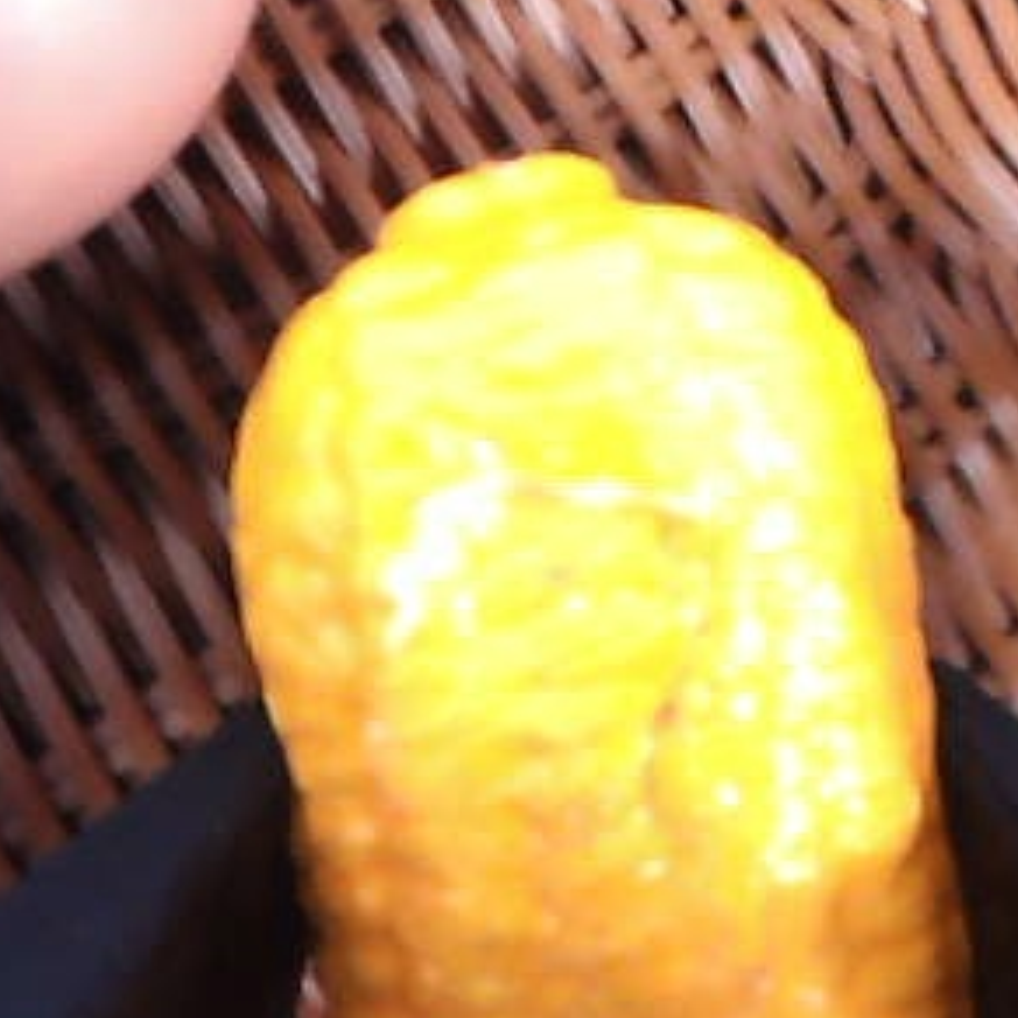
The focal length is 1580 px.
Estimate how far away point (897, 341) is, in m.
0.153
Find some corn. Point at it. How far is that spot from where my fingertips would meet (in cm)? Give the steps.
Where the fingertips would meet: pixel (637, 712), depth ≈ 12.3 cm
Corn: pixel (578, 564), depth ≈ 9.1 cm
Ahead = object depth − fingertip depth = 9.1 − 12.3 = -3.2 cm
Right of the fingertips ≈ -0.4 cm
Down from the fingertips ≈ -1.6 cm
Straight-line distance = √(ahead² + right² + down²) = √((-3.2)² + (-0.4)² + (-1.6)²) = 3.6 cm
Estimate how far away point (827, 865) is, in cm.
9.1
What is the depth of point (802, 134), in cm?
15.3
